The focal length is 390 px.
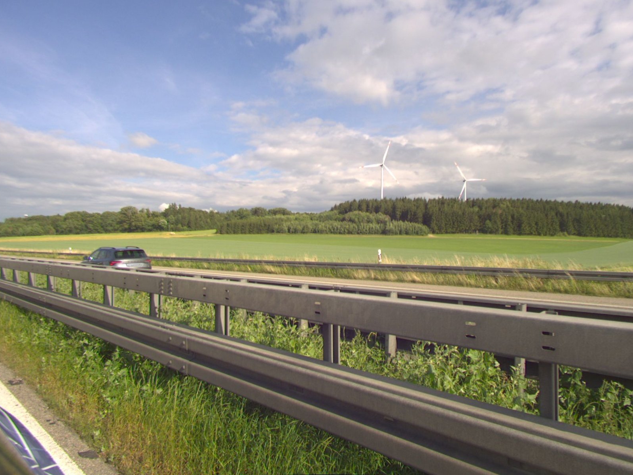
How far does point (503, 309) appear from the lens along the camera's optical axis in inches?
380

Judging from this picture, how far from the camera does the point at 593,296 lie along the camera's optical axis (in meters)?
12.2

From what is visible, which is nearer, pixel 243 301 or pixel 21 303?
pixel 21 303

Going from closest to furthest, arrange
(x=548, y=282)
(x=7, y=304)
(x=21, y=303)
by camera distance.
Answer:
(x=21, y=303) → (x=7, y=304) → (x=548, y=282)

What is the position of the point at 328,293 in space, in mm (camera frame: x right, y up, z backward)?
(448, -1868, -13641)

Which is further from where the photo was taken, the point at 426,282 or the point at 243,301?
the point at 426,282

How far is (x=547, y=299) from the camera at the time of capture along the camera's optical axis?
36.1ft

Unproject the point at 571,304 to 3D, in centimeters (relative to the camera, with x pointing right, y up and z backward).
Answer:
(682, -174, -1031)

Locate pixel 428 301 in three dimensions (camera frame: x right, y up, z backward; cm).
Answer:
(325, -180, -1128)

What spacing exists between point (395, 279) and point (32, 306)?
1379 centimetres

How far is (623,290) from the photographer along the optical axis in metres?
12.1

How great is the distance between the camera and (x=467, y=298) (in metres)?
11.7

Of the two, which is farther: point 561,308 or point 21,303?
point 561,308

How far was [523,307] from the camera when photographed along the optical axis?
9846 millimetres

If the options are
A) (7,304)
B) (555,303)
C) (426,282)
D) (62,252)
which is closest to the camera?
(7,304)

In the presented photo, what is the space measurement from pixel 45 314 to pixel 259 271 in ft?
59.8

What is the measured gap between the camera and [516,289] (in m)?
13.9

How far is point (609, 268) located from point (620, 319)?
17.6 ft

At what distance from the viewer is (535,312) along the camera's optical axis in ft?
30.3

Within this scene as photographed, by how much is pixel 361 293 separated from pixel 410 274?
4.71 metres

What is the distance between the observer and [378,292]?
13538 millimetres

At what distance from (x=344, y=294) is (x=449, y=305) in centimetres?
380

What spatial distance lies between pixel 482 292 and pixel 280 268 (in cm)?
1266
